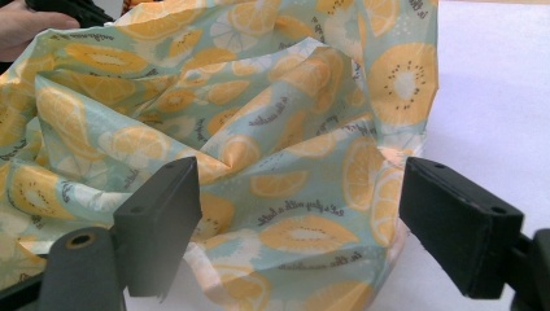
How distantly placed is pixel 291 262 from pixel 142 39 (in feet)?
0.751

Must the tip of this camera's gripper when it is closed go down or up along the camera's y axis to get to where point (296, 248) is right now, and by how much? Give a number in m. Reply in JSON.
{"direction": "down", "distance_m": 0.035}

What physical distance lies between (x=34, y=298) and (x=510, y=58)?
0.355m

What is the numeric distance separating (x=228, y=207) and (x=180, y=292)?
62 millimetres

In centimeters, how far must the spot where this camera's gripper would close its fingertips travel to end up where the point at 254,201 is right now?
5.0

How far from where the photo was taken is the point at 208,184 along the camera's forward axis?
13.8 centimetres

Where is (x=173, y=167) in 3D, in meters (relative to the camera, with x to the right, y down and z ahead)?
(-0.032, 0.004, 0.089)

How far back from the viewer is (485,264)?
0.068 m

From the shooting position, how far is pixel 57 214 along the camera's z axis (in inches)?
7.02

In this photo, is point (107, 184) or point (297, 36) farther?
point (297, 36)

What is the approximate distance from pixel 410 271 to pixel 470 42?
26.6 centimetres

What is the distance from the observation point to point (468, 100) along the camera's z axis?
0.754 feet

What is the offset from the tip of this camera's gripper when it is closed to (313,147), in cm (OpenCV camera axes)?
(1.3, -1.1, 4.6)

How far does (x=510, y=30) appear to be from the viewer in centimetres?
29.2

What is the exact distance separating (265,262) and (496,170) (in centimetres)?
16.1

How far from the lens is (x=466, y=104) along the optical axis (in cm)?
22.7

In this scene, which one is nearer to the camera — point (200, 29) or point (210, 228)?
point (210, 228)

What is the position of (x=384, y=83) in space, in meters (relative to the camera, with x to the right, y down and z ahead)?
(0.068, -0.044, 0.175)

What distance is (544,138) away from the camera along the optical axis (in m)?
0.190

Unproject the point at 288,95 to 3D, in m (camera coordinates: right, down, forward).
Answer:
(0.009, -0.037, 0.175)

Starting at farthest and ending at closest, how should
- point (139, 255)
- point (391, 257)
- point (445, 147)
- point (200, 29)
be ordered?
point (200, 29) > point (445, 147) > point (391, 257) > point (139, 255)

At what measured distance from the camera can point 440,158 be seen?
195mm

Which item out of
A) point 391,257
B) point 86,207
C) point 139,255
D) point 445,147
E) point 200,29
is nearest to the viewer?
point 139,255

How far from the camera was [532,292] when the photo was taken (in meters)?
0.061

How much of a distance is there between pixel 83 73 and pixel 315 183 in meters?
0.220

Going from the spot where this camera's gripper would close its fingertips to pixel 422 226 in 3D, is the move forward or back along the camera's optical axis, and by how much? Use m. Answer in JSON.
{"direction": "back", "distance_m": 0.024}

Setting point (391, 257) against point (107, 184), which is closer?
point (391, 257)
